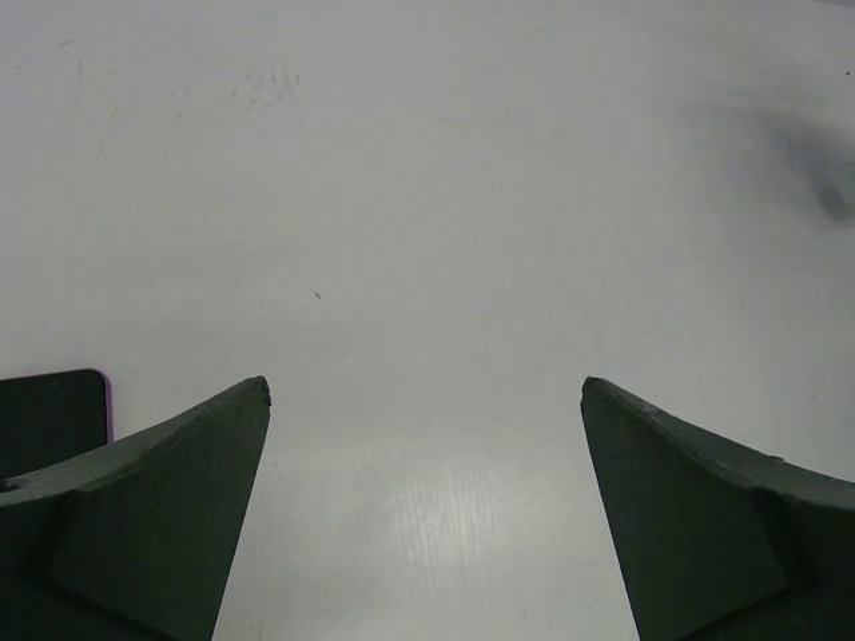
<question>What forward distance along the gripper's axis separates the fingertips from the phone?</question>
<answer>7.3 centimeters</answer>
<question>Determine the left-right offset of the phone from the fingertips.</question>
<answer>left by 22.0 centimeters</answer>
